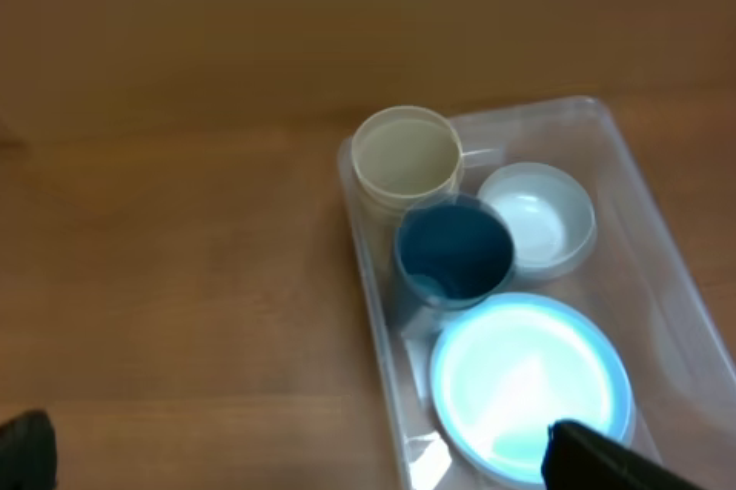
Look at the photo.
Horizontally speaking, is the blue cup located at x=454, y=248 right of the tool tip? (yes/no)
yes
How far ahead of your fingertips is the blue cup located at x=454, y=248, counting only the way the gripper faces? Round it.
Approx. 0.35 m.
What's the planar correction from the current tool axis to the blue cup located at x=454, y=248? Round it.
Right by 0.14 m / down by 0.12 m.
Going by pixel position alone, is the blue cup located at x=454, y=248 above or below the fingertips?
Above.
